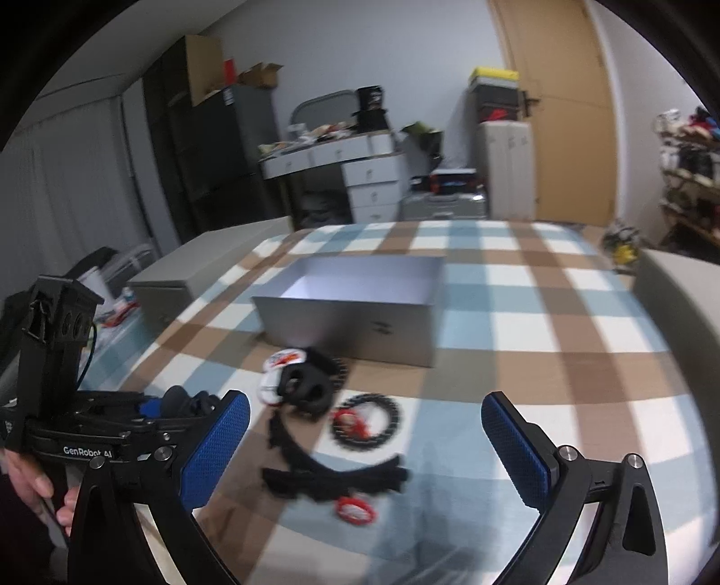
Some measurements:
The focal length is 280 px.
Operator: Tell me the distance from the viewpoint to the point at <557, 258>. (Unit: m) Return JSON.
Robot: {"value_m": 0.365}
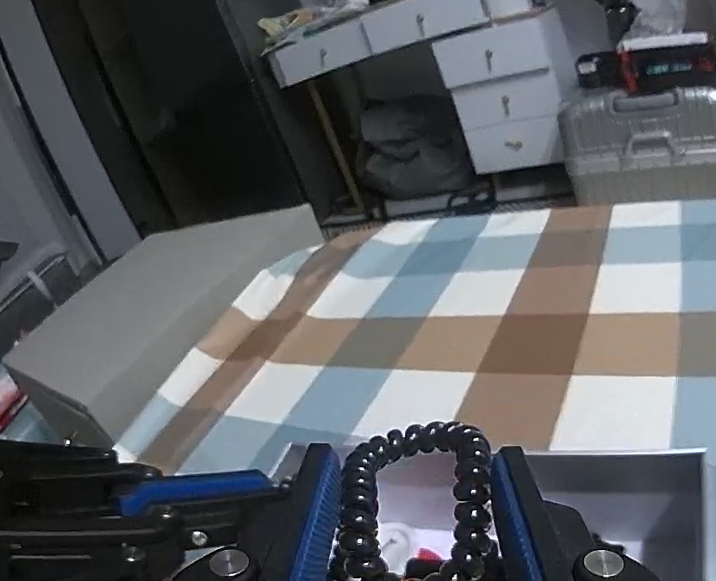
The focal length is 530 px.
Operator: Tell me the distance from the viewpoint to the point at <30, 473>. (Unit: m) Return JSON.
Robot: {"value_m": 0.163}
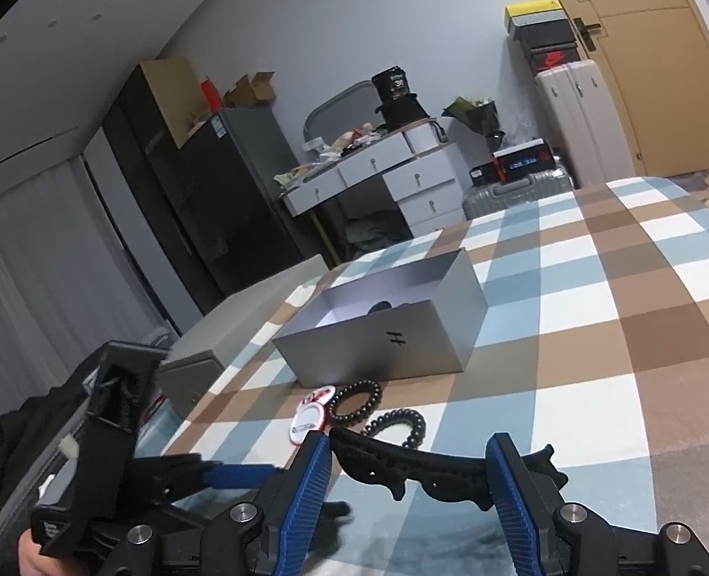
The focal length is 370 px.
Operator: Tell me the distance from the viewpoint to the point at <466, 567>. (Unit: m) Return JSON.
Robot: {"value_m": 0.123}
